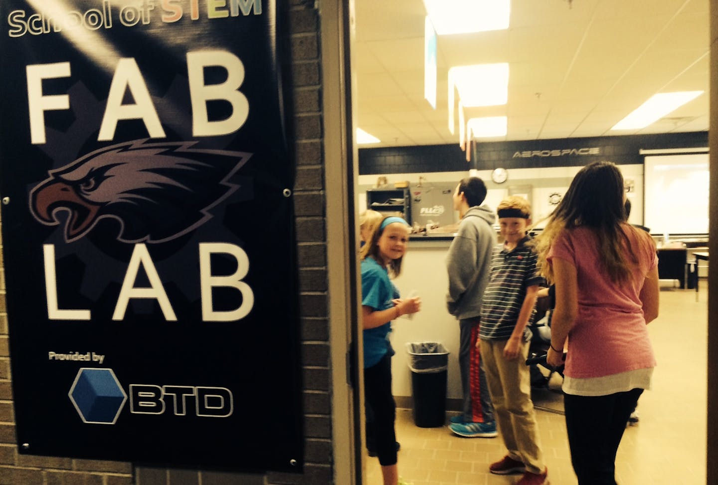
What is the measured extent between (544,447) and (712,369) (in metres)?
2.27

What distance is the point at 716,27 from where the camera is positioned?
1169 millimetres

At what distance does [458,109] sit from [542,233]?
5161 mm

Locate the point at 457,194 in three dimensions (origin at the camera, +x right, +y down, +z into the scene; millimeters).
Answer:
(665, -323, 3322)

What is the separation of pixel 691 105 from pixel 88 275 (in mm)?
9538

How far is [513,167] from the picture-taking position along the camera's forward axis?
11734mm

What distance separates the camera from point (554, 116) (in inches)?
348

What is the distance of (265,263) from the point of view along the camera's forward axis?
4.44 feet

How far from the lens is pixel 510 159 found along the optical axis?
11742 mm

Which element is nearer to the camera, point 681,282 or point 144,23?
point 144,23

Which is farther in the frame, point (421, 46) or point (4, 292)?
point (421, 46)

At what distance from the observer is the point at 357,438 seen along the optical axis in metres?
1.42

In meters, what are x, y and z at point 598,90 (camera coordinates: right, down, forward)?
(3.31, -2.10, 6.85)

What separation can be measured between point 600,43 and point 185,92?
15.6ft

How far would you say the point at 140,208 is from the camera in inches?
55.1

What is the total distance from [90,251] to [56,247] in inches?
4.4

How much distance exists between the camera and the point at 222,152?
1.35m

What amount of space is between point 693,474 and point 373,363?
2.15 meters

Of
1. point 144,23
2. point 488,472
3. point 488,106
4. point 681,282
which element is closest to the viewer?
point 144,23

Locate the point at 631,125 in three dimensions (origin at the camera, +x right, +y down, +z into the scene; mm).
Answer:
(5484, -2349, 9930)

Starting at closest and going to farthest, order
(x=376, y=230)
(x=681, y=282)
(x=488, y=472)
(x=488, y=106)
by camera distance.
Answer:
(x=376, y=230), (x=488, y=472), (x=488, y=106), (x=681, y=282)

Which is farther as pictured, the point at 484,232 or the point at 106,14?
the point at 484,232

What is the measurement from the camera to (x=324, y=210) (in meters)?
1.36
